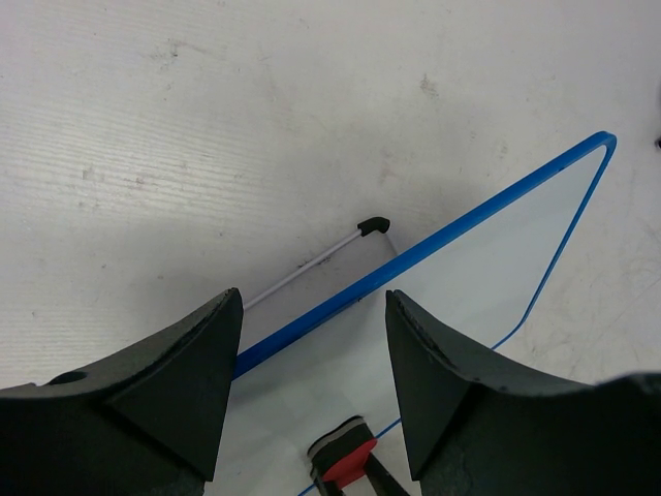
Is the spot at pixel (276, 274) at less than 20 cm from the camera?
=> Nope
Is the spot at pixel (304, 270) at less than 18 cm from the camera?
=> Nope
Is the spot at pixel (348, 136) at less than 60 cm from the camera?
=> Yep
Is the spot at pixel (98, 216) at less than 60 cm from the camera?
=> Yep
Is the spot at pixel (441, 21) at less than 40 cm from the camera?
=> Yep
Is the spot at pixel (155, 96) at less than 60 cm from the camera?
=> Yep
